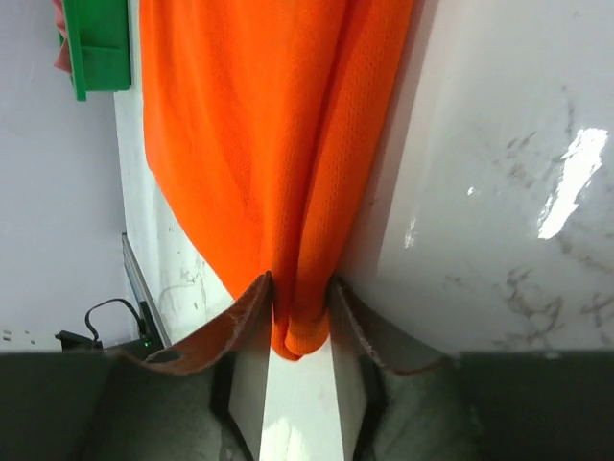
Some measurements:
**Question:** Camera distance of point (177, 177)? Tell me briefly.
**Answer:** Point (177, 177) appears at a camera distance of 224 mm.

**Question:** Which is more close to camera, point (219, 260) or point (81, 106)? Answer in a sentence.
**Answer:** Measured from the camera, the closer of point (219, 260) and point (81, 106) is point (219, 260).

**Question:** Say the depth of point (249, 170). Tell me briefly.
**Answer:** The scene depth at point (249, 170) is 175 mm.

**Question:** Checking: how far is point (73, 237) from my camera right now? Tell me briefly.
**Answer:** The distance from the camera to point (73, 237) is 731 mm.

